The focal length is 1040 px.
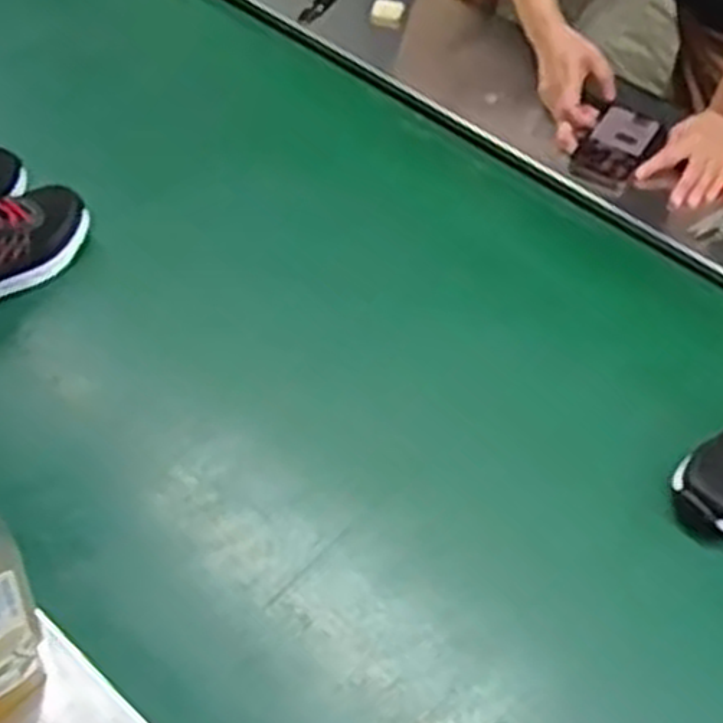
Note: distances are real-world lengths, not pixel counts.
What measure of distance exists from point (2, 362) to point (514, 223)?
588 mm

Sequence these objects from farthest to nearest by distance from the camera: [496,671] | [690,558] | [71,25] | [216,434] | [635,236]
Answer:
[71,25] > [635,236] > [216,434] > [690,558] > [496,671]

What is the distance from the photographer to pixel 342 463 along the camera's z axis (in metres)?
1.000

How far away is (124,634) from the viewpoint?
32.16 inches

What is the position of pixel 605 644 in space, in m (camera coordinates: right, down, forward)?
(0.206, 0.239, 0.865)

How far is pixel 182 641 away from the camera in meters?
0.819

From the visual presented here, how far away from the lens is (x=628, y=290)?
1.101 metres

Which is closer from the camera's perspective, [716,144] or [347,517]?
[347,517]

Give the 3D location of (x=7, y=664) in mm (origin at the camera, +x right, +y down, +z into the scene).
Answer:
(-250, 214, 713)

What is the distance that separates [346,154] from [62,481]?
1.942ft

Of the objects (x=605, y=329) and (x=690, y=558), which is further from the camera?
(x=605, y=329)

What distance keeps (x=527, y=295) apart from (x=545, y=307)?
2.9cm

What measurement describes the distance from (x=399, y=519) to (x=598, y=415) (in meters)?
0.230

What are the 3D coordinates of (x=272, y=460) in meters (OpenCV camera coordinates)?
(-0.085, 0.095, 0.987)

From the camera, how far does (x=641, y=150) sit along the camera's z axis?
1251 mm

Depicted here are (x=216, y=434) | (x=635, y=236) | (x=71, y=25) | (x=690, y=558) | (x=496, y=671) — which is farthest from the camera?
(x=71, y=25)

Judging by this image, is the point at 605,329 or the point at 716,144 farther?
the point at 716,144

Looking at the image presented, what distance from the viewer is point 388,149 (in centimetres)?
130.7

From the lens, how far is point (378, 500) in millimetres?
949

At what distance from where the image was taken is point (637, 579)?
2.960 ft

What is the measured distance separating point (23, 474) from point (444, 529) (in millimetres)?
379

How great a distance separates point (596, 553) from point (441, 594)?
15.1 centimetres

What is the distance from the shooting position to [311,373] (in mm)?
1133
